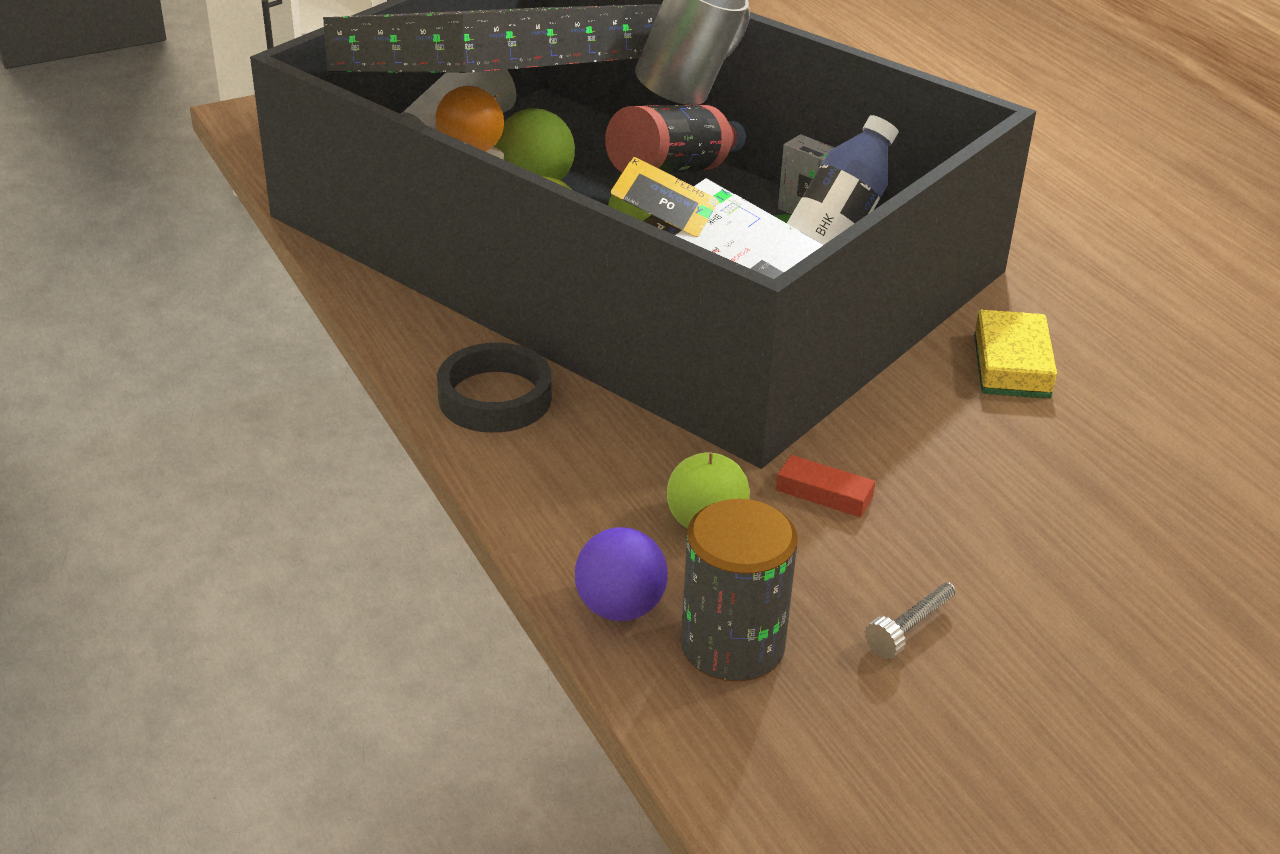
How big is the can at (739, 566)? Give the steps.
Actual size ≈ 12.6 cm
Opposite edges: (731, 680), (745, 499)
Apparent size = √((745 - 731)² + (680 - 499)²) = 182 px
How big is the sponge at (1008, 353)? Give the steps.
Actual size ≈ 6.6 cm
Opposite edges: (976, 351), (1053, 356)
Apparent size = √((1053 - 976)² + (356 - 351)²) = 77 px
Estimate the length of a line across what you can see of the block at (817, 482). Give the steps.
Actual size ≈ 7.5 cm
Opposite edges: (779, 471), (870, 499)
Apparent size = √((870 - 779)² + (499 - 471)²) = 95 px
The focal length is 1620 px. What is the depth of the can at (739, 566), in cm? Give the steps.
Distance = focal length × actual size / apparent size = 1620 × 12.6 / 182 = 112.2 cm
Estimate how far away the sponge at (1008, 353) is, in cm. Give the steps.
Distance = focal length × actual size / apparent size = 1620 × 6.6 / 77 = 138.9 cm
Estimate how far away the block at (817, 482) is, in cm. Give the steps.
Distance = focal length × actual size / apparent size = 1620 × 7.5 / 95 = 127.9 cm
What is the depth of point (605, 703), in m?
1.105
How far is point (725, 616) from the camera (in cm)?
108.3
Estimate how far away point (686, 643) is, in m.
1.128
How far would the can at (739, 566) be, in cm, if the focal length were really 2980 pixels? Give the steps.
Distance = focal length × actual size / apparent size = 2980 × 12.6 / 182 = 206.3 cm
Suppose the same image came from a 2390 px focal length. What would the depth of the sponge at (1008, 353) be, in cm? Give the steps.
Distance = focal length × actual size / apparent size = 2390 × 6.6 / 77 = 204.9 cm
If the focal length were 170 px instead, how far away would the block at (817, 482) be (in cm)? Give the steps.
Distance = focal length × actual size / apparent size = 170 × 7.5 / 95 = 13.4 cm
